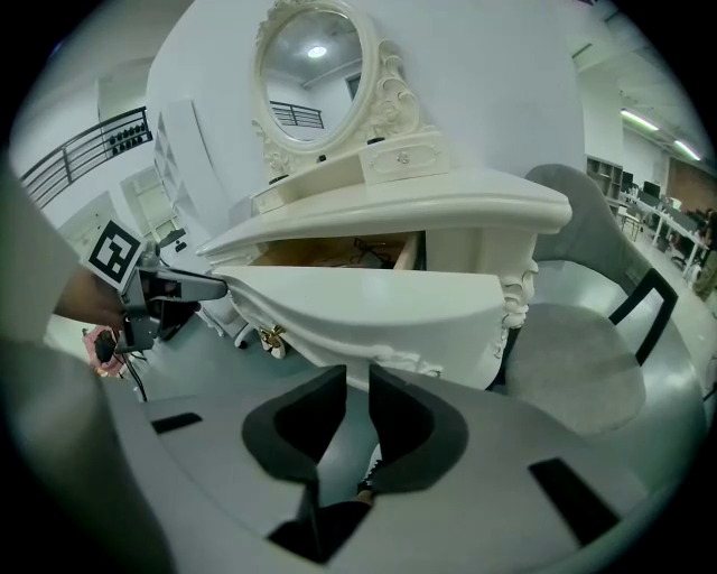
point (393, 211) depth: 0.14 m
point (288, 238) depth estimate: 0.24 m
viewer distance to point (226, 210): 1.02 m
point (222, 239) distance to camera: 0.44 m
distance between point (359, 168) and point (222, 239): 0.47 m
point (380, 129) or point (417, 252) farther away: point (380, 129)
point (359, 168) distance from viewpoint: 0.44 m
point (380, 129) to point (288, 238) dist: 0.45 m
